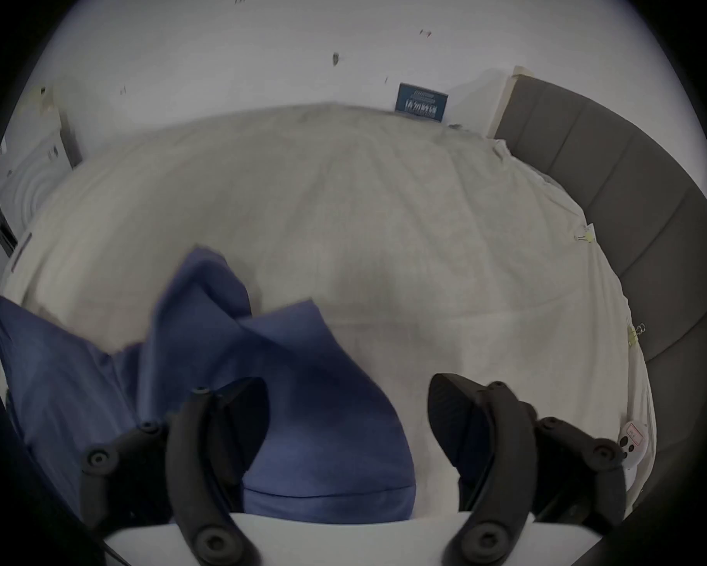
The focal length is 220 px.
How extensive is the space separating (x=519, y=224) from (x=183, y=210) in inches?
16.65

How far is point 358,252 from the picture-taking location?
183 mm

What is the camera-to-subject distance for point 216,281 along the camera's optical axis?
104 millimetres

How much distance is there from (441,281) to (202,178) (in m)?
0.33

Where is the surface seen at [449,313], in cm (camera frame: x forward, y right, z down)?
(15.8, 7.4, 2.4)

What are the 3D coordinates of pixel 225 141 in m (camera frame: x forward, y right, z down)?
(0.323, -0.249, -0.275)

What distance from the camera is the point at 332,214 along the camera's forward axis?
20.8 cm

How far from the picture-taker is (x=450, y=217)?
22.1 cm

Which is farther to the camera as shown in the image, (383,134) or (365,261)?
(383,134)

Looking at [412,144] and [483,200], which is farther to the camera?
[412,144]

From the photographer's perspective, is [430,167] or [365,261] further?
[430,167]

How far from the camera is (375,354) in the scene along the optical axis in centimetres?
13.8

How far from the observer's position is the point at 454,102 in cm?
56.0

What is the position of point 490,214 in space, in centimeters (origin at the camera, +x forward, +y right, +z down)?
(23.7, 17.5, -8.7)

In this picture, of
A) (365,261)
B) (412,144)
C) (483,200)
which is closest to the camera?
(365,261)

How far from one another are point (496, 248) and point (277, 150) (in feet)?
1.09

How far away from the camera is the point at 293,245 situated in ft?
0.60

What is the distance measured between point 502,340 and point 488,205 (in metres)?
0.19

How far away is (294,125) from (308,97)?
14.41 inches

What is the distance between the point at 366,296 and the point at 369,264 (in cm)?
3.0

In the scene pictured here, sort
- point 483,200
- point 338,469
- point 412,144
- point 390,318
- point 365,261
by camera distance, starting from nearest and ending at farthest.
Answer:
1. point 338,469
2. point 390,318
3. point 365,261
4. point 483,200
5. point 412,144

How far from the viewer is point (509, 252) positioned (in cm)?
20.1

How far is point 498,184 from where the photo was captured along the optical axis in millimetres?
298
